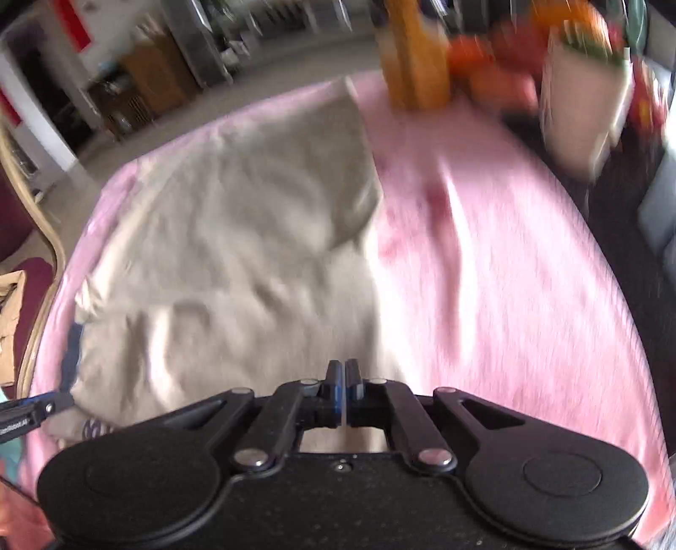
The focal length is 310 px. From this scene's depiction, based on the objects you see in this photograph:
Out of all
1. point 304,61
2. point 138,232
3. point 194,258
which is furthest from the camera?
point 304,61

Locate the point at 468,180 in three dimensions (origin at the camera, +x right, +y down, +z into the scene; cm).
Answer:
(12.4, -11.1, 28.5)

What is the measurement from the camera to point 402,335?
0.212m

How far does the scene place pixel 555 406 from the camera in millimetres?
167

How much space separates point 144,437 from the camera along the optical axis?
5.6 centimetres

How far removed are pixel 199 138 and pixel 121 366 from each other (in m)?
0.415

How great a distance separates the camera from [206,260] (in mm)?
297

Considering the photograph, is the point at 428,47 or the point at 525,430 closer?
the point at 525,430

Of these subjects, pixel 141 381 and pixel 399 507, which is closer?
pixel 399 507

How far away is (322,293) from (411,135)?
23.6 cm

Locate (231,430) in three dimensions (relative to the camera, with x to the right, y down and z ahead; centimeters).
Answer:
(-2.8, 3.5, 7.1)

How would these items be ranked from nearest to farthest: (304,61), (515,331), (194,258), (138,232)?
(515,331), (194,258), (138,232), (304,61)

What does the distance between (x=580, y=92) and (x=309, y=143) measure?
0.325 m

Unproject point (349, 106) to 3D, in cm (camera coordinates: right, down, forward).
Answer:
(0.7, -26.1, 39.2)

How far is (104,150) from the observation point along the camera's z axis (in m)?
2.105

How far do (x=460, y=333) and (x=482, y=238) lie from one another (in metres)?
0.089

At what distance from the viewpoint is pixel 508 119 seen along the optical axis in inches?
11.91

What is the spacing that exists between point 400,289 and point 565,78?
272 mm

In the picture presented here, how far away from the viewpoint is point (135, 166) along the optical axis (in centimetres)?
50.7

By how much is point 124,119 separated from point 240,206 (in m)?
2.580

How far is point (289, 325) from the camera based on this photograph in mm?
237

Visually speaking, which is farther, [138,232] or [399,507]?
[138,232]

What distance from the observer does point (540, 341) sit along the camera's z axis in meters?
0.189
